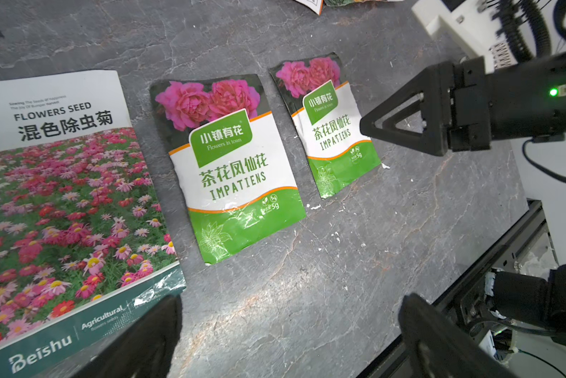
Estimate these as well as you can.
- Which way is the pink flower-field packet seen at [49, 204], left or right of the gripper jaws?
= left
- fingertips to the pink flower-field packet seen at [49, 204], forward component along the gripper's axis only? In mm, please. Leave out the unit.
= 68
